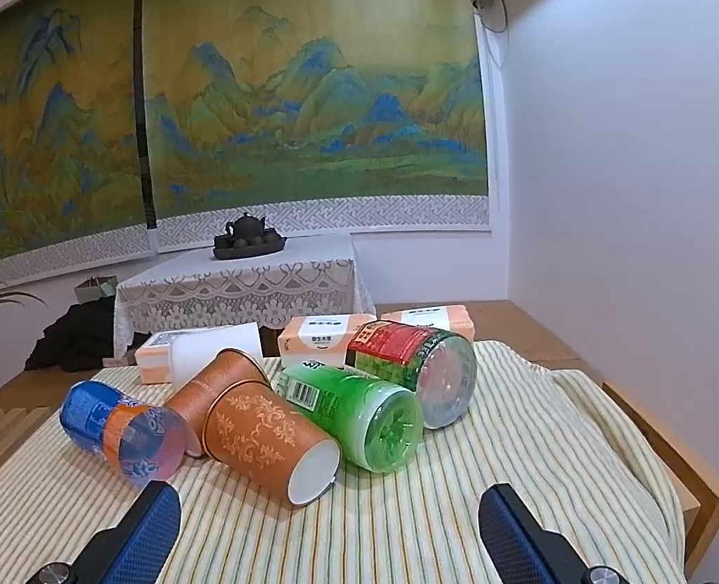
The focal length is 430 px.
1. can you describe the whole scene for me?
a cloth-covered table in a room holds a jumble of bottles and paper cups lying on their sides, with a few tissue packs behind them. further back there's a small table with a lace cloth, and big landscape paintings hang on the wall. two gripper fingers poke in at the bottom of the view.
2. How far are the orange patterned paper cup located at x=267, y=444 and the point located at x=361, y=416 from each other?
Roughly 2.6 inches.
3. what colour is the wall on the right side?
plain white
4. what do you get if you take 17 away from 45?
45 minus 17 is 28.
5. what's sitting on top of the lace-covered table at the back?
it's a dark teapot on a tray with what look like small cups around it.
